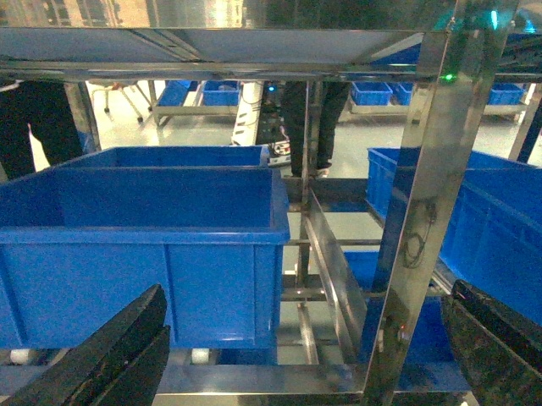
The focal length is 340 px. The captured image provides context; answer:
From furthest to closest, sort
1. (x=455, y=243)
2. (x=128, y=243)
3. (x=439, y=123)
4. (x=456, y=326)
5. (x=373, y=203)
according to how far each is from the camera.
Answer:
(x=373, y=203), (x=455, y=243), (x=128, y=243), (x=439, y=123), (x=456, y=326)

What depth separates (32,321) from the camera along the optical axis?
426mm

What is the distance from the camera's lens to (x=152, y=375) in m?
0.088

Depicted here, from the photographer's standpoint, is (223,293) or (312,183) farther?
(312,183)

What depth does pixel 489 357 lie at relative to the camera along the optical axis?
83 millimetres

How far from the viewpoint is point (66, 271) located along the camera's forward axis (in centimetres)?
39.6

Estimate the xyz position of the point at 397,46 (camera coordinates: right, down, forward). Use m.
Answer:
(0.113, -0.158, 0.325)

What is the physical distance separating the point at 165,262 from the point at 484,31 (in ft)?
1.152

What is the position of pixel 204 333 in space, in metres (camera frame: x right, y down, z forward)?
(-0.094, 0.154, 0.431)

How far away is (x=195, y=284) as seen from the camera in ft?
1.322

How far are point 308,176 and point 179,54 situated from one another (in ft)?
2.323

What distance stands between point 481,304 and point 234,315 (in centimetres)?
36.4

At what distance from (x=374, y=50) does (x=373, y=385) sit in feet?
1.196

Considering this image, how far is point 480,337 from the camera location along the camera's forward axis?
0.086 meters

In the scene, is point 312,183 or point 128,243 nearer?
point 128,243

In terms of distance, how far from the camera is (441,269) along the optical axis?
65.0 centimetres

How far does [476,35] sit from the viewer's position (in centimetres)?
21.1

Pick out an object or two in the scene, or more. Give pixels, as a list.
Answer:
- shelf post (423,212)
